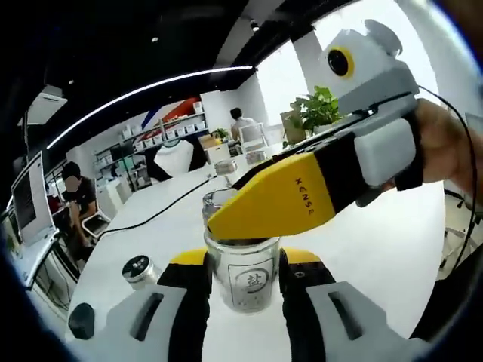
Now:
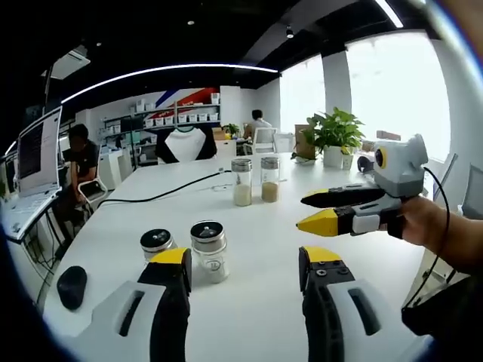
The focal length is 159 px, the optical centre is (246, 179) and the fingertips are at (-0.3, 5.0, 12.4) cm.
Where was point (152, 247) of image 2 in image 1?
[133, 277]
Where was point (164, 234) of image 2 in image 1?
[143, 261]
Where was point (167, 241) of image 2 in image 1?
[147, 267]
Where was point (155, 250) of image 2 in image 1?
[136, 279]
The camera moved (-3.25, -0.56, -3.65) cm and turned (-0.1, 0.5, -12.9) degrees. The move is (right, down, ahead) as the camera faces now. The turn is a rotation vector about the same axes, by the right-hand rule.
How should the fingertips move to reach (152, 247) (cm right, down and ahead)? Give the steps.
In image 1: (133, 277)
Lens distortion: too large to triangulate
Estimated depth ≈ 14.6 cm
Right of the camera ≈ -10.7 cm
Down from the camera ≈ 7.8 cm
From the fingertips = (right, down, depth) - fingertips = (-10.7, 7.8, 14.6) - (-0.3, 5.0, 12.4) = (-10.4, 2.8, 2.2) cm
Between the fingers? no
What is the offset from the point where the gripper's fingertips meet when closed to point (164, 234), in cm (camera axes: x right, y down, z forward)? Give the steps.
In image 1: (143, 261)
Lens distortion: too large to triangulate
Estimated depth ≈ 17.0 cm
Right of the camera ≈ -10.3 cm
Down from the camera ≈ 6.9 cm
From the fingertips = (right, down, depth) - fingertips = (-10.3, 6.9, 17.0) - (-0.3, 5.0, 12.4) = (-10.0, 1.9, 4.6) cm
Between the fingers? no
